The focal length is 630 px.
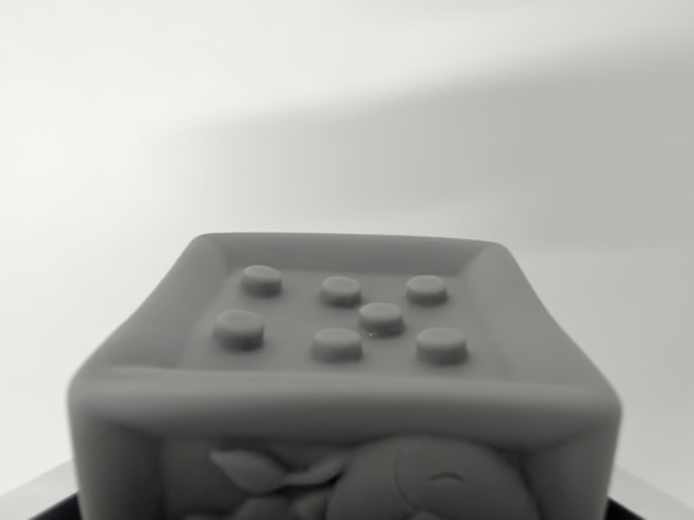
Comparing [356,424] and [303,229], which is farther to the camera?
[303,229]

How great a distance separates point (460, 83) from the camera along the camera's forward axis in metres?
0.207

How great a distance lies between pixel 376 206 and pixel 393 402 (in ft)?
0.515

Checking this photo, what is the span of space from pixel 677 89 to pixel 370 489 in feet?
0.625

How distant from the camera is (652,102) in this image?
8.18 inches

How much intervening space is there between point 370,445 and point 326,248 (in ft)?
0.133

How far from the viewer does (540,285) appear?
22.9cm

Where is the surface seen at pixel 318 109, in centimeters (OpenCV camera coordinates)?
(-0.9, -5.0, 21.0)

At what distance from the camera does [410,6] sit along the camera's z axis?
199 mm

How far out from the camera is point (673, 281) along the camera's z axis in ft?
0.746

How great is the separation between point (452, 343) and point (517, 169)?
15.3cm

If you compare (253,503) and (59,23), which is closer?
(253,503)

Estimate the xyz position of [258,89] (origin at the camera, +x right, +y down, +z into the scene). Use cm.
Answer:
(-2.9, -5.6, 20.9)

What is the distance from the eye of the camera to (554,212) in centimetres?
22.0

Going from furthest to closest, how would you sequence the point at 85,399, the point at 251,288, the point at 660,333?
the point at 660,333 → the point at 251,288 → the point at 85,399

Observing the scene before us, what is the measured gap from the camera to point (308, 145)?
21.4 centimetres

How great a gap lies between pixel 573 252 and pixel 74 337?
0.603ft

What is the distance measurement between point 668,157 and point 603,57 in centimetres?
4.2

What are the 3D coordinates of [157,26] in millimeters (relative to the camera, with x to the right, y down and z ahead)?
(-60, -74, 203)

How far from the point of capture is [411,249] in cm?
10.3

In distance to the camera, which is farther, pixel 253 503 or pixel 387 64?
pixel 387 64

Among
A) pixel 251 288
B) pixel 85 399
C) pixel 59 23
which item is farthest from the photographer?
pixel 59 23

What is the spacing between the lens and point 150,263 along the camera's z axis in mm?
228
